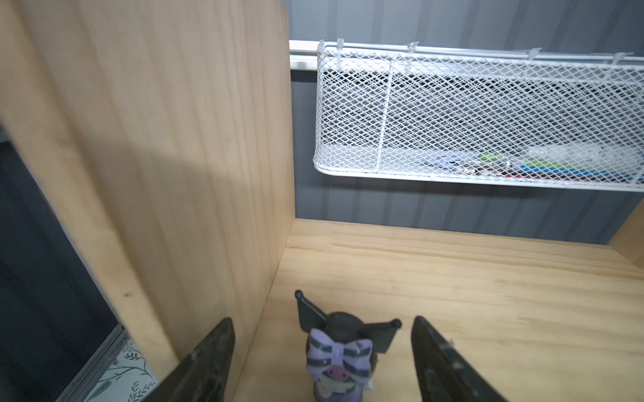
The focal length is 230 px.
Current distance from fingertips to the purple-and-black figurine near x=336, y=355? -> 1.9cm
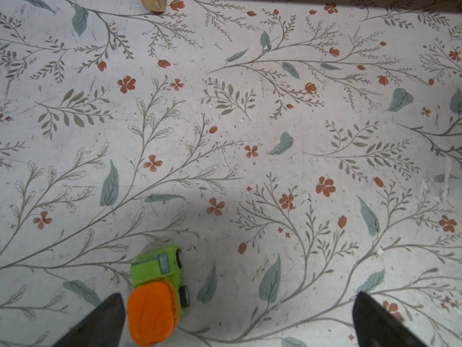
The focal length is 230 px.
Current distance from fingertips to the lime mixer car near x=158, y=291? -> 6.0cm
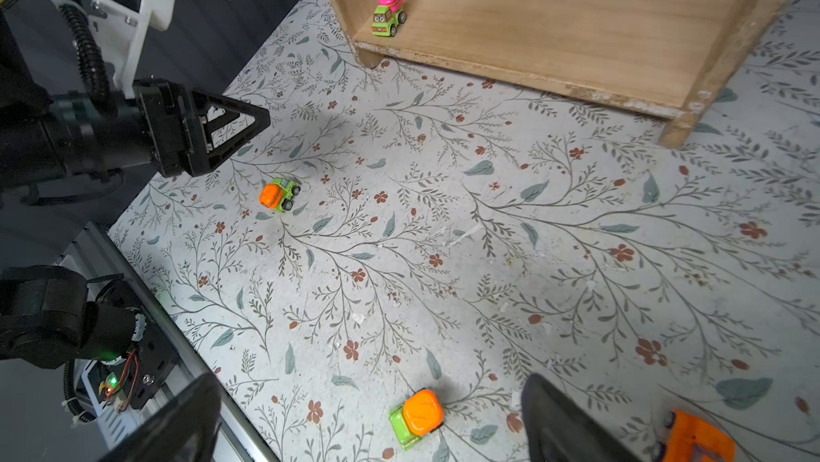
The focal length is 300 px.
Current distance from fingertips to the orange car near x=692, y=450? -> 23.9cm
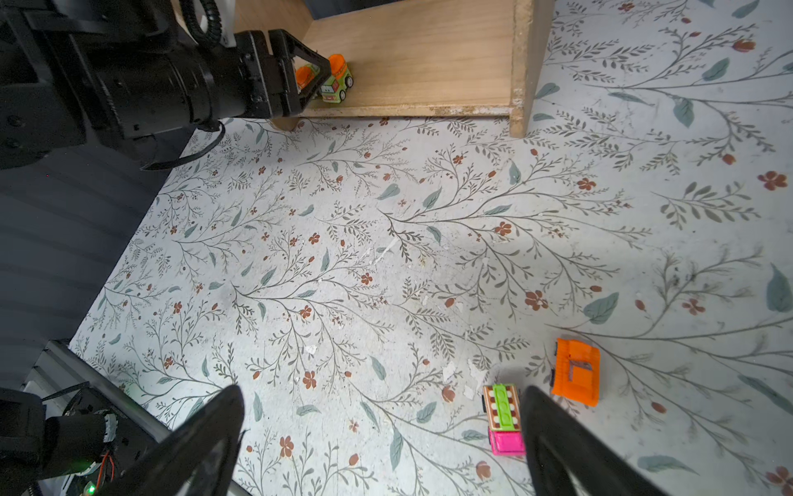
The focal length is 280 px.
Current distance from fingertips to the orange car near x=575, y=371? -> 18.4cm
